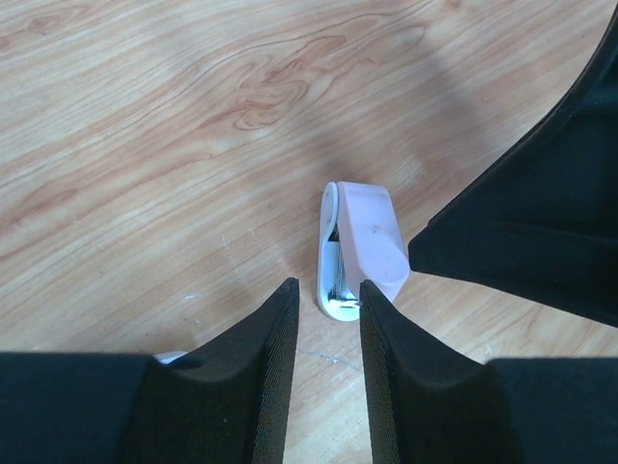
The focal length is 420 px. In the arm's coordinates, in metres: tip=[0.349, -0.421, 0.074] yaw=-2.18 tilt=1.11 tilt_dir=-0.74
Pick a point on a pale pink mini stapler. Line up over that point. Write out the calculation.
Pale pink mini stapler: at (363, 256)
Going straight down, the gripper lands at: (297, 298)
Gap right in the picture ≈ 0.015 m
Gap up in the picture ≈ 0.013 m
Picture right, in the arm's axes = (cos(yaw), sin(yaw)) = (cos(-2.18), sin(-2.18)) = (-0.572, -0.820)
Picture up, in the arm's axes = (-sin(yaw), cos(yaw)) = (0.820, -0.572)
Move = gap right × picture right + gap up × picture up = 0.015 × (-0.572, -0.820) + 0.013 × (0.820, -0.572) = (0.002, -0.020) m
Target = tip + move = (0.349, -0.421) + (0.002, -0.020) = (0.351, -0.441) m
Length of the move = √(0.002² + (-0.020)²) = 0.02010 m
Lined up already (within 0.02 m)? 0.02010 ≥ 0.02, so no
